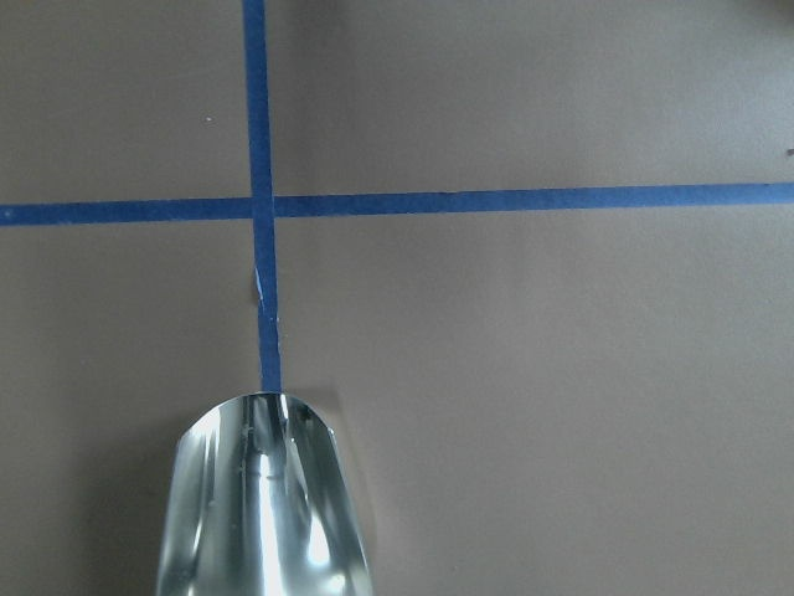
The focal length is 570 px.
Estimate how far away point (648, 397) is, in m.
0.294
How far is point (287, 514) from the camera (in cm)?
26.7
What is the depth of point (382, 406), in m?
0.287
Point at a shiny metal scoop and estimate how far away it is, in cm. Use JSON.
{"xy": [261, 520], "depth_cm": 26.5}
